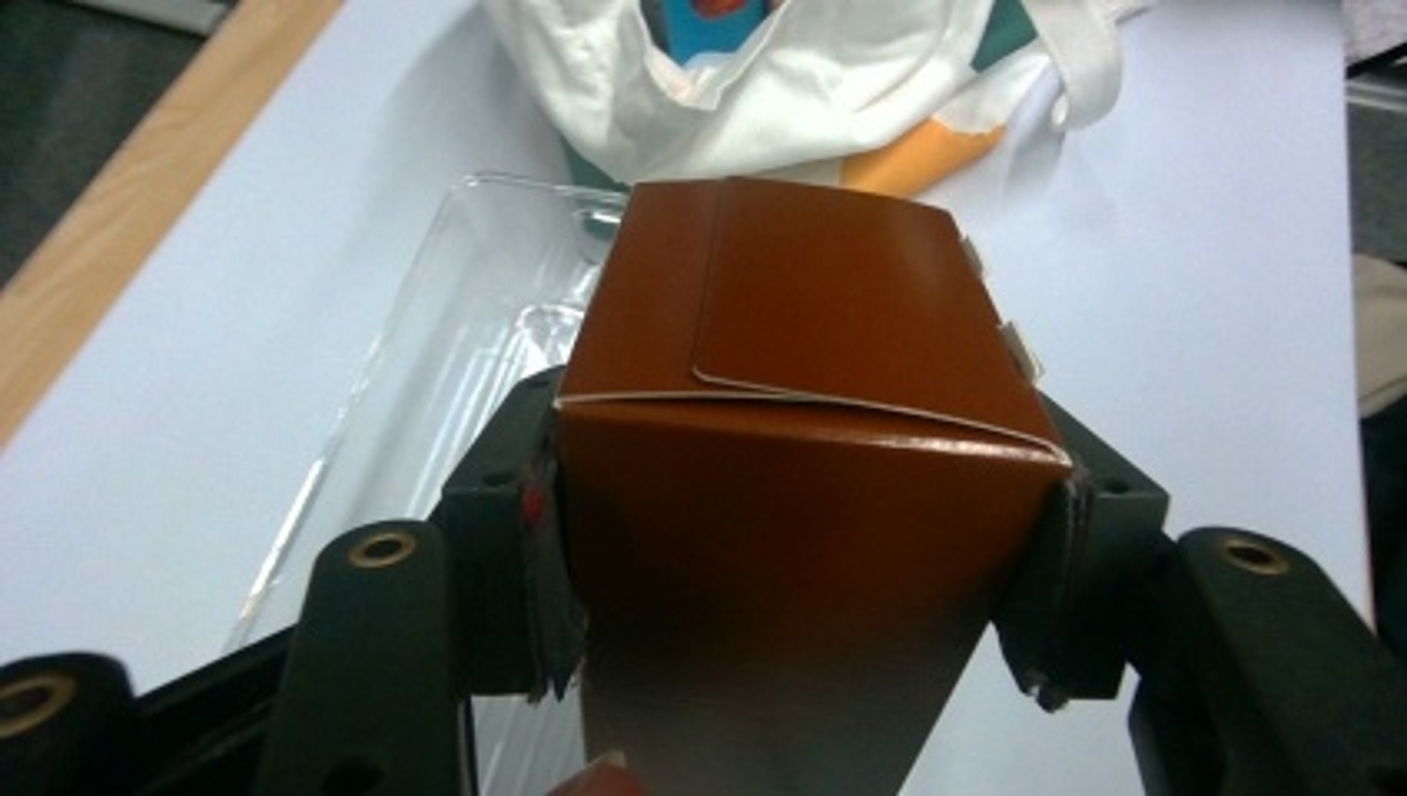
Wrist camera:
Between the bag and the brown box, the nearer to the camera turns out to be the brown box.
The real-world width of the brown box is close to 5.3cm.
